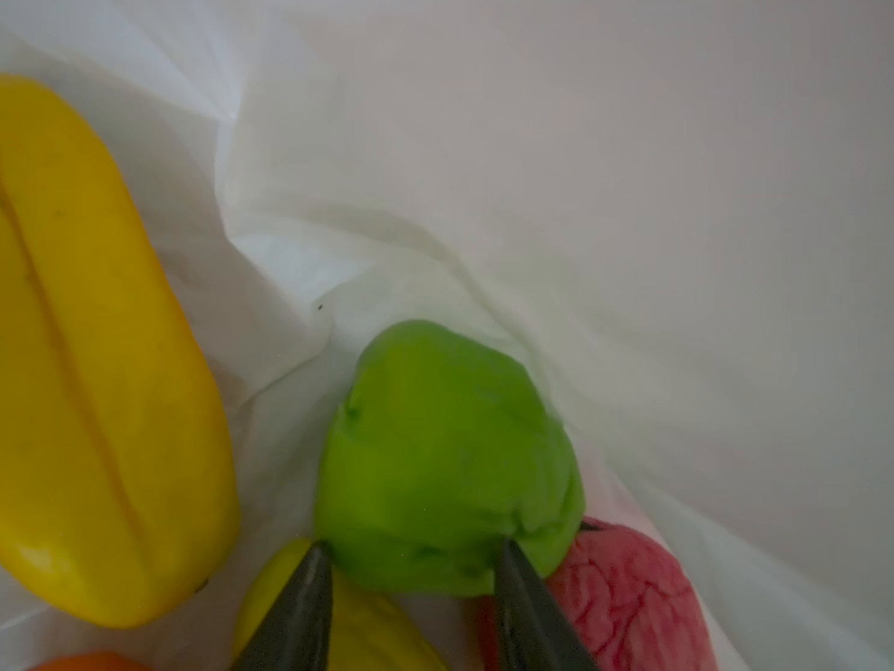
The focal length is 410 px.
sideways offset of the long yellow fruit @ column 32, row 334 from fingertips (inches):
3.1 left
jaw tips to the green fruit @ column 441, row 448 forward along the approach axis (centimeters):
1.1
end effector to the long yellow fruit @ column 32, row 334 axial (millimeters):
15
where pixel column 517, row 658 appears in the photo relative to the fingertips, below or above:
below
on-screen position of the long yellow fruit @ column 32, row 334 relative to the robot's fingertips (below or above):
above
